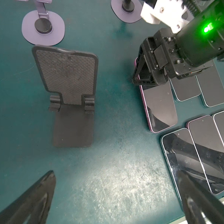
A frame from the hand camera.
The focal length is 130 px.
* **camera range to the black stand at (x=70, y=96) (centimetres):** 19.0
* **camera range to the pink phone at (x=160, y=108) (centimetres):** 27.7
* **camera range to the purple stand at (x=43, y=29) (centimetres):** 26.1
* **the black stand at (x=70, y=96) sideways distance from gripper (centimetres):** 6.6 left
